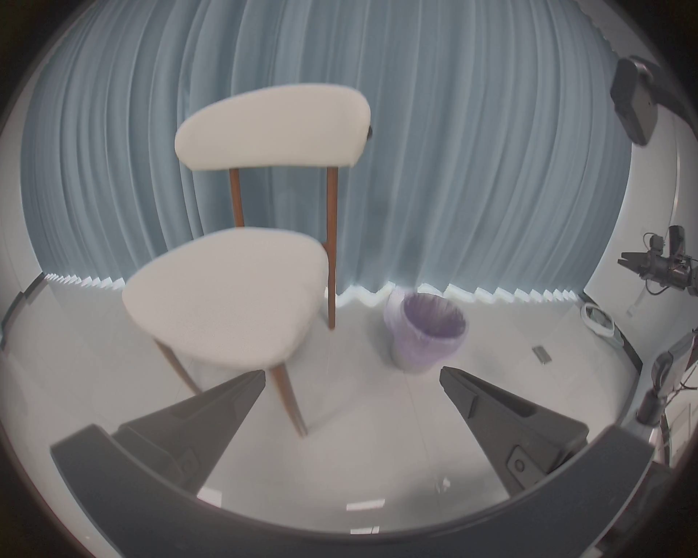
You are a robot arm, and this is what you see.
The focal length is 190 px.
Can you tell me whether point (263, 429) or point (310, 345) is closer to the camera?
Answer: point (263, 429)
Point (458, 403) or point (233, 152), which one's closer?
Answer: point (458, 403)
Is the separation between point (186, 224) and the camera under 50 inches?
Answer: yes
